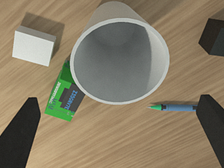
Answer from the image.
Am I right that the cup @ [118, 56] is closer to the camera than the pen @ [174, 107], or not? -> yep
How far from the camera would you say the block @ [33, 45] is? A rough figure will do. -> About 26 cm from the camera.
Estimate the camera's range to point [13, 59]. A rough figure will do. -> The depth is 29 cm.
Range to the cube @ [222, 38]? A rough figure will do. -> The cube @ [222, 38] sits about 25 cm away.
